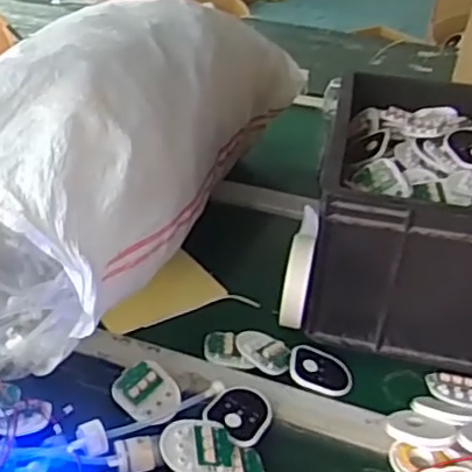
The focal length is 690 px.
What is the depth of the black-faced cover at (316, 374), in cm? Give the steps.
Opposite edges: (289, 360), (353, 384)
Real size: about 6.3 cm
Size in pixels = sqrt((353 - 289)^2 + (384 - 360)^2) = 68 px
Distance from the camera = focal length * real size / size in pixels = 690 * 6.3 / 68 = 63.9 cm
